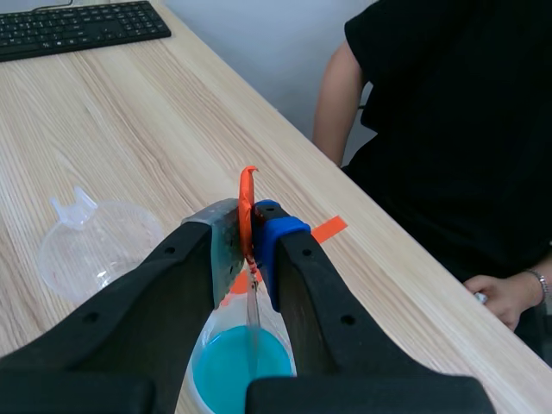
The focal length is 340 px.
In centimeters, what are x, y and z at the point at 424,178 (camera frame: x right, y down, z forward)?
(24.9, -4.6, 58.3)

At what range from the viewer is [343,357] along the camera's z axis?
57 millimetres

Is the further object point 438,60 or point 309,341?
point 438,60

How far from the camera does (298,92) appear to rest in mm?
863

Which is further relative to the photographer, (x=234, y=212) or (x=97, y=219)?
(x=97, y=219)

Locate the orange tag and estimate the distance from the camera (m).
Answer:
[247,208], 0.121 m

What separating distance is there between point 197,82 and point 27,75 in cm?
25.4

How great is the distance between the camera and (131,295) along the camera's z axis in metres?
0.068

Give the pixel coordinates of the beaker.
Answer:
[239, 363]

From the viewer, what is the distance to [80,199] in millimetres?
303

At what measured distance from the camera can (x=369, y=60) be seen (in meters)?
0.585

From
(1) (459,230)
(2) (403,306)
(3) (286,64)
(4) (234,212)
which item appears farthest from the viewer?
(3) (286,64)

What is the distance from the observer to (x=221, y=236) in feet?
0.355

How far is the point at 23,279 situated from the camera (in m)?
0.329

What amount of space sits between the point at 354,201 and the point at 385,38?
29.3 cm

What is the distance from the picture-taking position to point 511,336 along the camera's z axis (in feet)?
1.257

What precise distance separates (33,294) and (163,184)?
0.592ft

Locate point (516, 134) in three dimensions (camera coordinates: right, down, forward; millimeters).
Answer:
(339, -102, 480)

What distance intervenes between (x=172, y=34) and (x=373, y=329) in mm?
717
